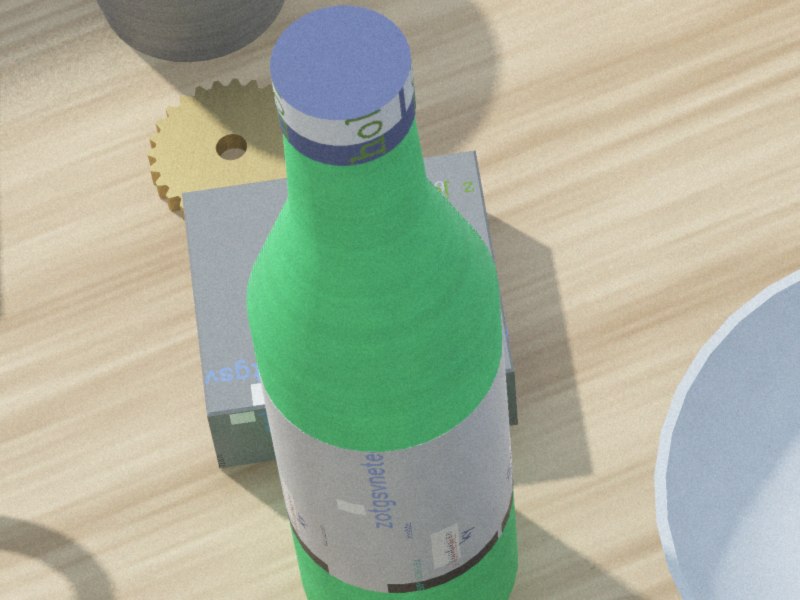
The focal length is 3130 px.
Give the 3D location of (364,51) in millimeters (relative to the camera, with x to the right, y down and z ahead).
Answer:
(-8, -53, 663)

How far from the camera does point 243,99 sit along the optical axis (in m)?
0.934

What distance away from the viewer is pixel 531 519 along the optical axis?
862mm

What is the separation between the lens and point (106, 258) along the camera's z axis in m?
0.916

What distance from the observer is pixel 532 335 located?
0.893 m

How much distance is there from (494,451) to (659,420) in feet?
0.362

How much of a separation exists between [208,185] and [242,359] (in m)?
0.079

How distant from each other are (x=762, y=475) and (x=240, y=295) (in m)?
0.152

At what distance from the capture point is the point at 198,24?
0.930 metres

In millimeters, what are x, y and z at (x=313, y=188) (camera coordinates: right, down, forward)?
(-19, -24, 680)

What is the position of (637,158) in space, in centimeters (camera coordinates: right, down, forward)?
(7.0, -4.2, 92.2)

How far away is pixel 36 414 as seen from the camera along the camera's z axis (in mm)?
890

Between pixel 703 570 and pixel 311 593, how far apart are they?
0.345ft

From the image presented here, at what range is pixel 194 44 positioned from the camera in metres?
0.941

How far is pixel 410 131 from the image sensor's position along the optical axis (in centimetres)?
67.5

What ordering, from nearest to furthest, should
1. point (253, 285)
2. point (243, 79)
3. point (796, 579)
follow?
point (253, 285), point (796, 579), point (243, 79)

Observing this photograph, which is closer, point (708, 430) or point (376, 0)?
point (708, 430)

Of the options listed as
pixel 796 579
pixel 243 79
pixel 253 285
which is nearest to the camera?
pixel 253 285

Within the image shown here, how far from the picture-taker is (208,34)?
93.7cm

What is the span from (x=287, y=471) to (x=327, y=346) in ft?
0.239

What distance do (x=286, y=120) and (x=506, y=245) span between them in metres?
0.252

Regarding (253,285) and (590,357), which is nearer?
(253,285)

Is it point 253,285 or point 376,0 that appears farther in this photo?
point 376,0
